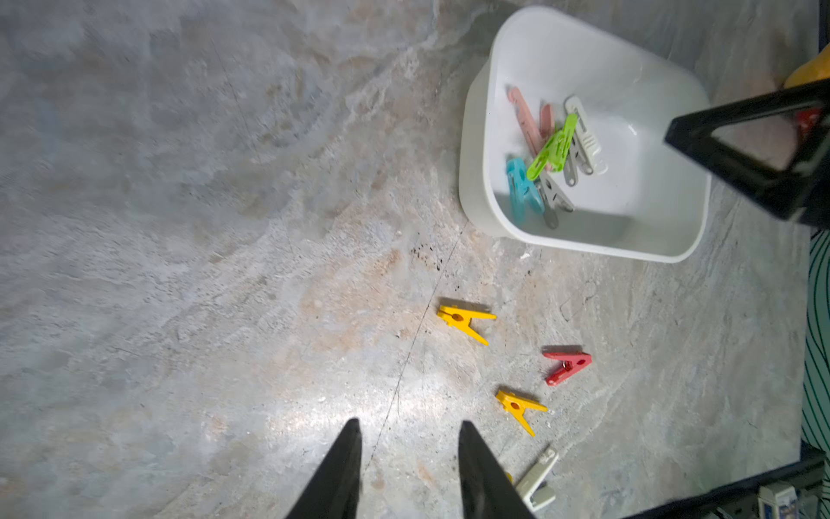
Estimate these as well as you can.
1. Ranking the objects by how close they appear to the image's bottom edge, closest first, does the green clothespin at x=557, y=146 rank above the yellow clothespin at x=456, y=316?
no
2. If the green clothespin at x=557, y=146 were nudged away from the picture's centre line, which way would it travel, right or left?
right
